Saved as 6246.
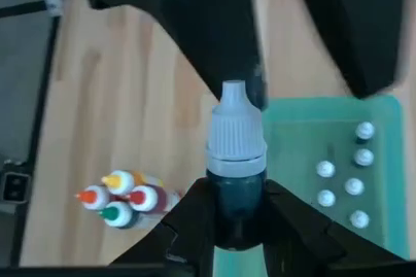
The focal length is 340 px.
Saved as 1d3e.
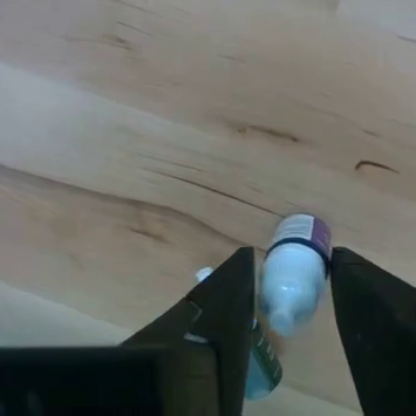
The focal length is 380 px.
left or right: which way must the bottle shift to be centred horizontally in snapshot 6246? Right
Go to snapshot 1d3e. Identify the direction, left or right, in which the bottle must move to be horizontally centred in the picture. Left
